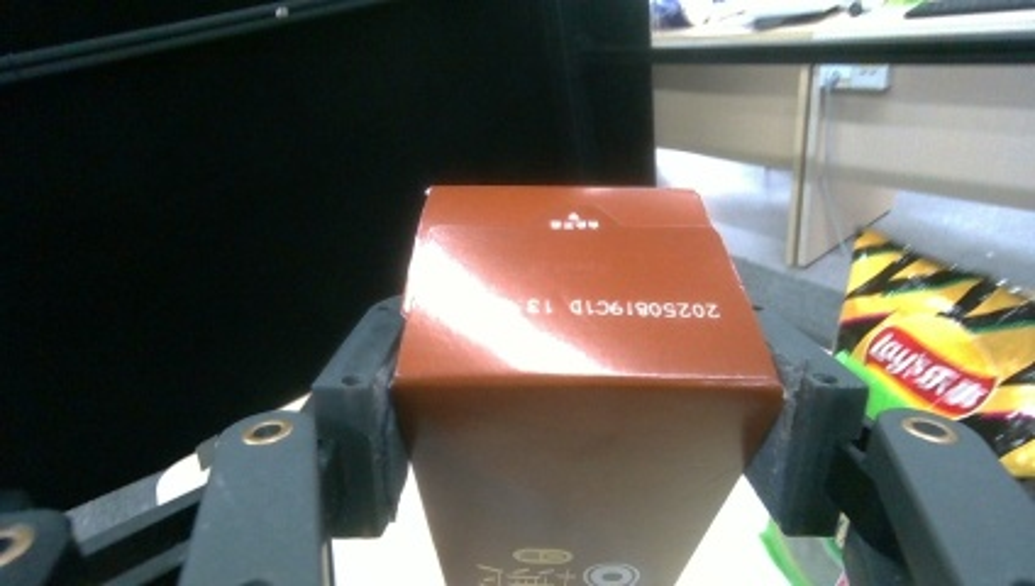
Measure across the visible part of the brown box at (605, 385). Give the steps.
Real size ≈ 5.4 cm
Endpoints: (394, 385), (777, 385)
Size in pixels = 777 - 394 = 383 px
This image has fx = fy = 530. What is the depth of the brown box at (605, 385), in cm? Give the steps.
Distance from the camera = focal length * real size / size in pixels = 530 * 5.4 / 383 = 7.5 cm
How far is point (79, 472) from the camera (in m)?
1.181
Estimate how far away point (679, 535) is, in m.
0.101
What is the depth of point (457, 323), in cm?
8.0
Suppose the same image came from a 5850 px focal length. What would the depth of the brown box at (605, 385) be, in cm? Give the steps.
Distance from the camera = focal length * real size / size in pixels = 5850 * 5.4 / 383 = 82.5 cm
